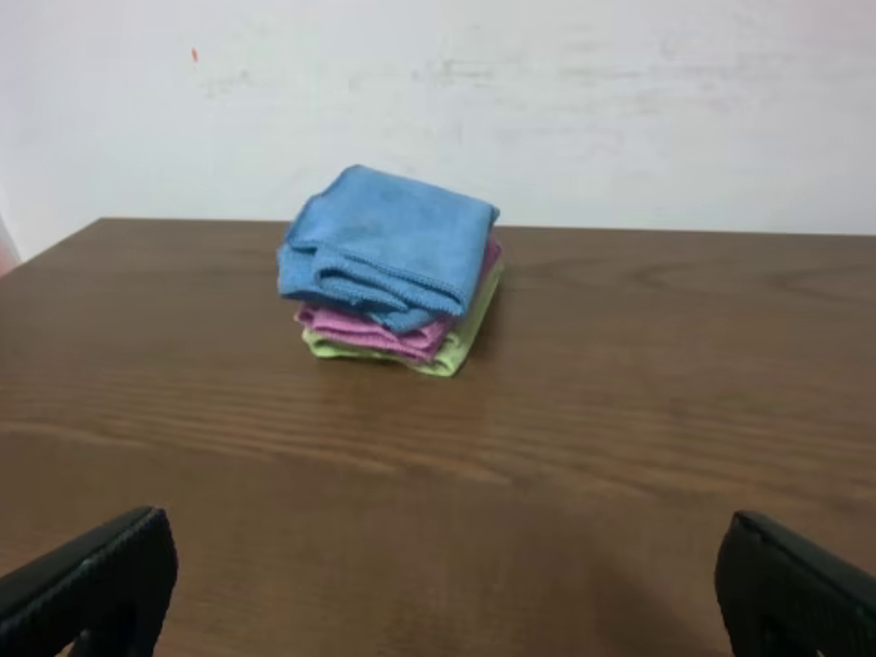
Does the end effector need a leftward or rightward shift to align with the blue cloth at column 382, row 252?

left

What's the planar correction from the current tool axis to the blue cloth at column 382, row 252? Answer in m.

left by 0.037 meters, down by 0.050 meters

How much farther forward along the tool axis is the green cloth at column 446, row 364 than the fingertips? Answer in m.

0.279 meters

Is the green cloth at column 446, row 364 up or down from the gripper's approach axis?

down

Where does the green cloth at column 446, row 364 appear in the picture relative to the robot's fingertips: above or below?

above

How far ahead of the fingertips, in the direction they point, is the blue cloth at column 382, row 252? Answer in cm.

28.9 centimeters

